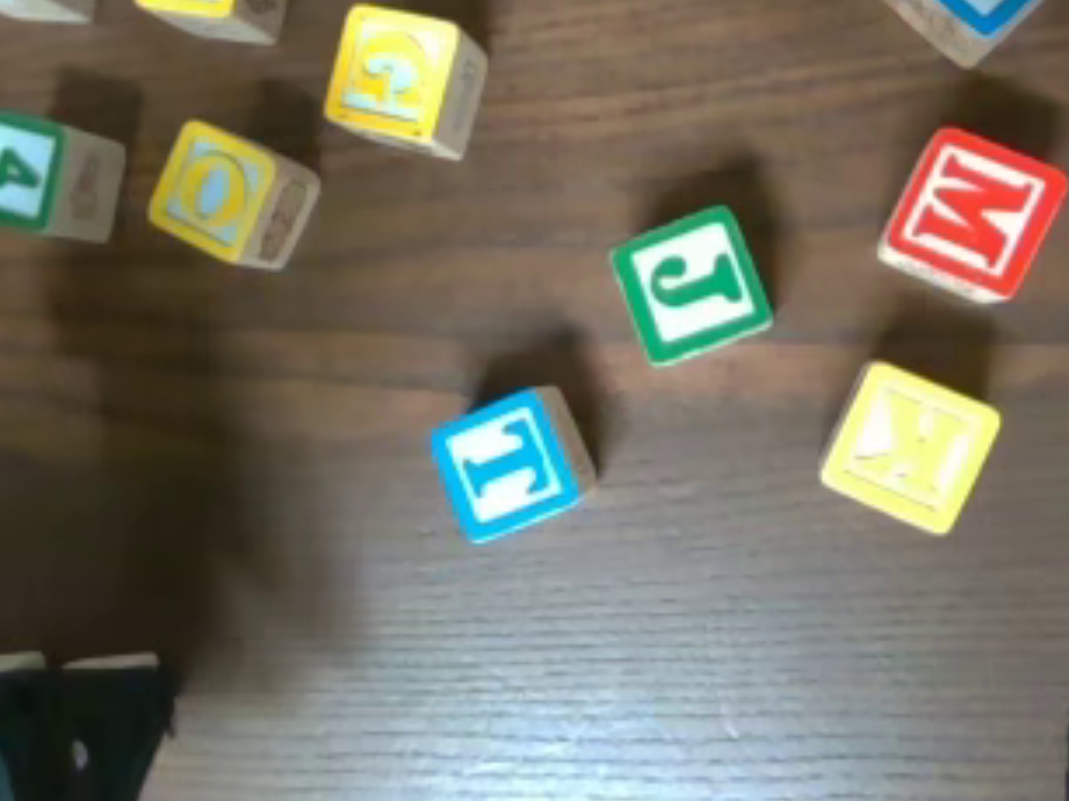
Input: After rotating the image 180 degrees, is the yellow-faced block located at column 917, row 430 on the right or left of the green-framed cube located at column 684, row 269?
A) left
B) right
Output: A)
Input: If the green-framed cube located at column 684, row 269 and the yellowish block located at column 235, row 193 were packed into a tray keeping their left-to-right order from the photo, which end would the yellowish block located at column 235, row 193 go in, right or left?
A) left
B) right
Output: A)
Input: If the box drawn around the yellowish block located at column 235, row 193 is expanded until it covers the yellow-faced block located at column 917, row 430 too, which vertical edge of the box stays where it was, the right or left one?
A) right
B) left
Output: B)
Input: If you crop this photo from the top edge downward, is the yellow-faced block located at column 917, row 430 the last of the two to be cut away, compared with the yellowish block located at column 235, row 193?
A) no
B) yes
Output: B)
